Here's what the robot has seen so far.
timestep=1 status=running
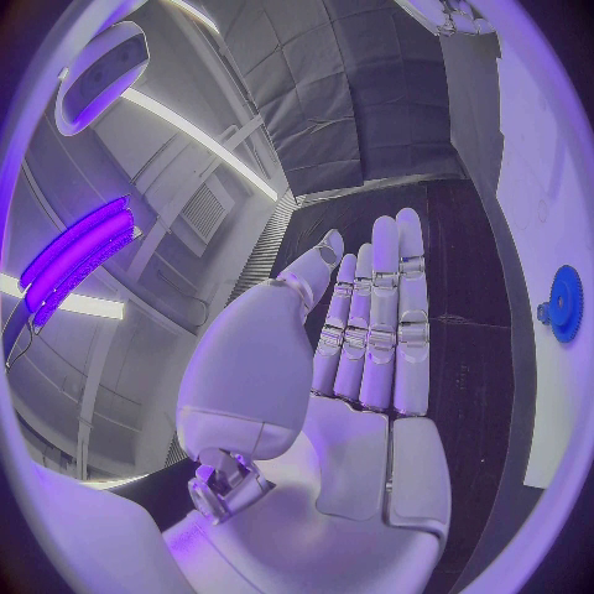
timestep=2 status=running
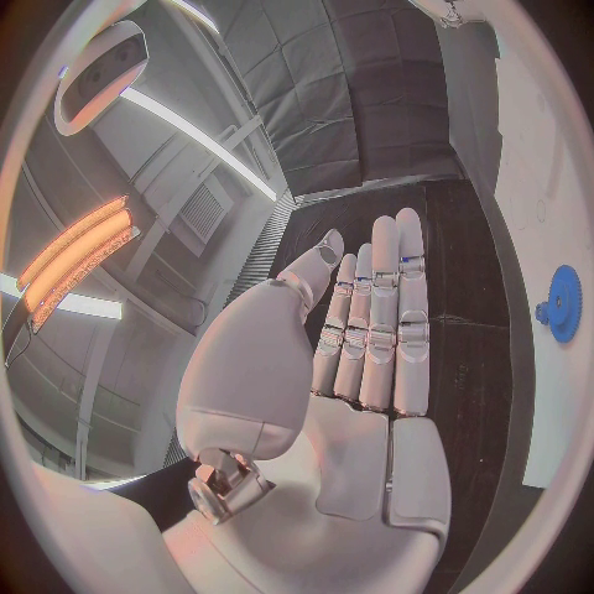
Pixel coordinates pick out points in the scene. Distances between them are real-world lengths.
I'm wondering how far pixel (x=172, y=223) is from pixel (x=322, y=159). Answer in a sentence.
Pixel (x=172, y=223) lies at a distance from pixel (x=322, y=159) of about 1.37 meters.
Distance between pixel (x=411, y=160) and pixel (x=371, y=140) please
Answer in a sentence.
The estimated distance from pixel (x=371, y=140) to pixel (x=411, y=160) is 0.29 meters.
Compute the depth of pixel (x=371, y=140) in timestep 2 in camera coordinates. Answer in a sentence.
The picture puts pixel (x=371, y=140) in timestep 2 at a depth of 0.85 meters.
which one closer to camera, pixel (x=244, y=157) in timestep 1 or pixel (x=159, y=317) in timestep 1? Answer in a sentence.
Measured from the camera, the closer of pixel (x=244, y=157) in timestep 1 and pixel (x=159, y=317) in timestep 1 is pixel (x=159, y=317) in timestep 1.
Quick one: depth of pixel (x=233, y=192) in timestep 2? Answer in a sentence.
Pixel (x=233, y=192) in timestep 2 sits 1.68 meters from the camera.
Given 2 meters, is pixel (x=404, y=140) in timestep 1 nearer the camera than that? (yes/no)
yes
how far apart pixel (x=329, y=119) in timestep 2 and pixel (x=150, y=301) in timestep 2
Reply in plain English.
Straight-line distance, pixel (x=329, y=119) in timestep 2 to pixel (x=150, y=301) in timestep 2: 1.74 meters.
